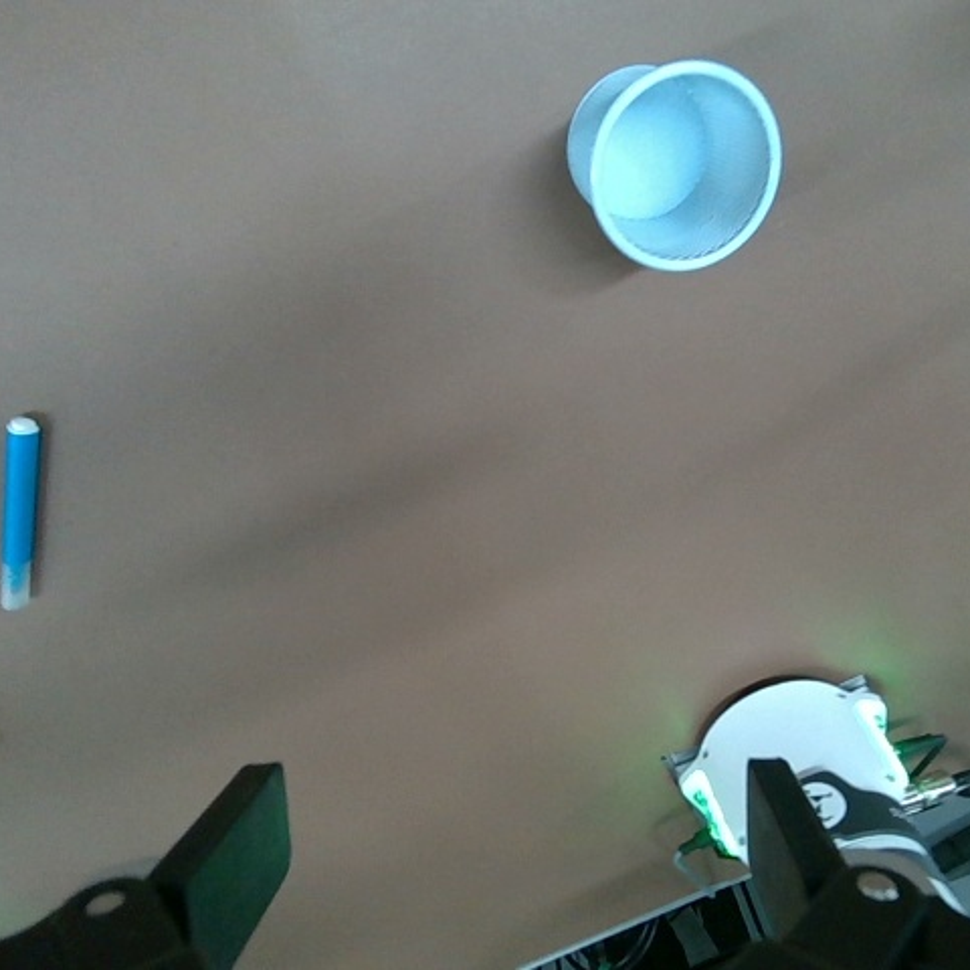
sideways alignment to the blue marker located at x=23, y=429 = left by 299 millimetres
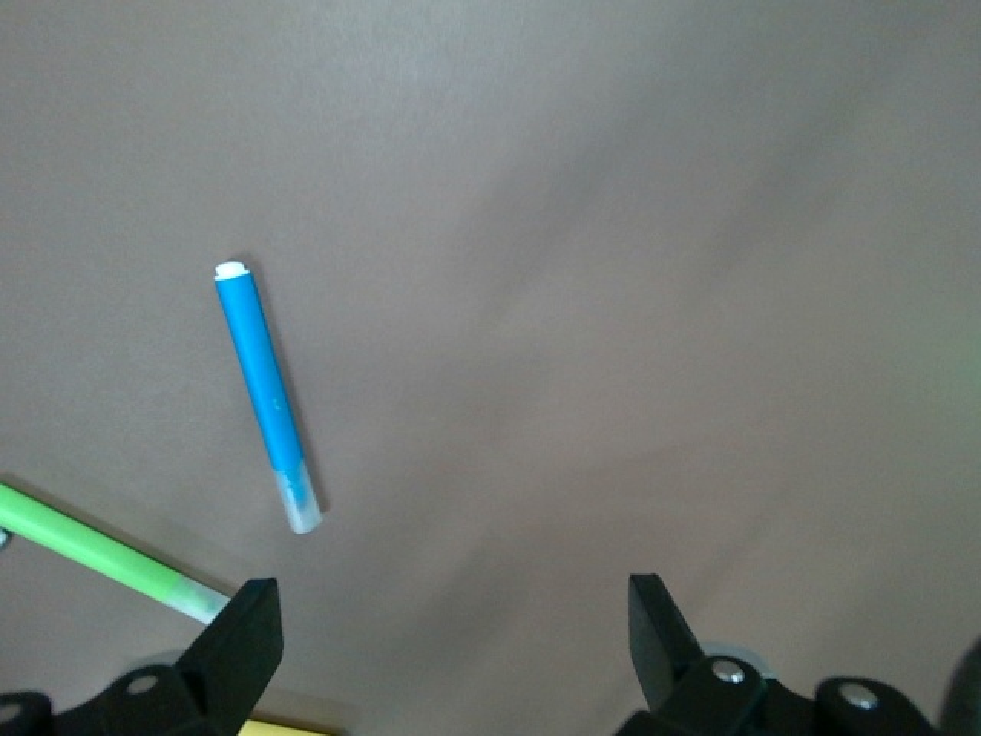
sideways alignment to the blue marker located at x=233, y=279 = left by 100 millimetres
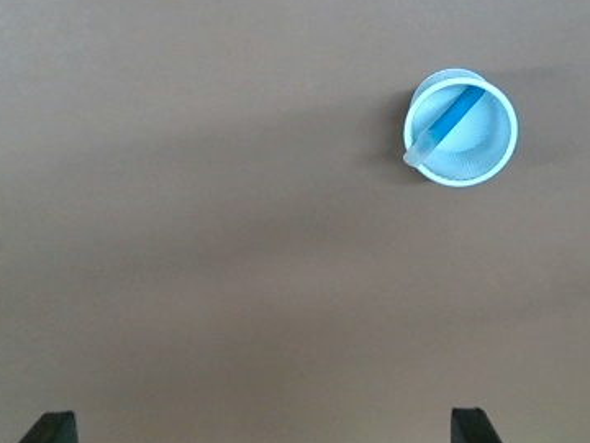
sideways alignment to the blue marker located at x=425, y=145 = right by 110 millimetres
